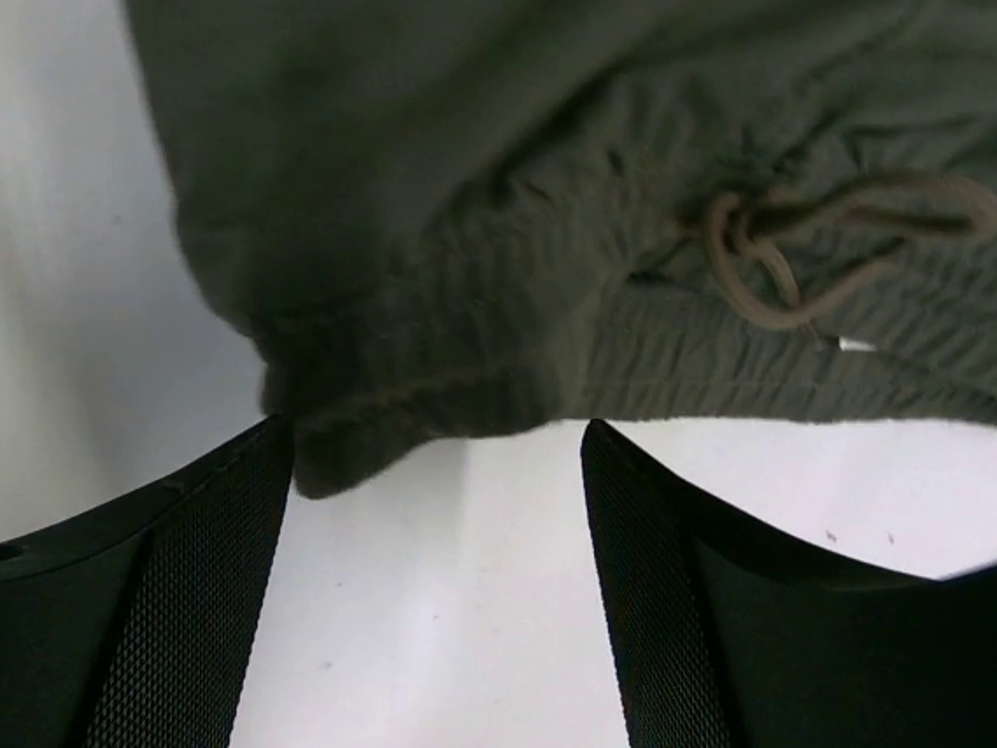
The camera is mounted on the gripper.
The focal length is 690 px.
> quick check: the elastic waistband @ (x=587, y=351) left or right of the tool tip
Right
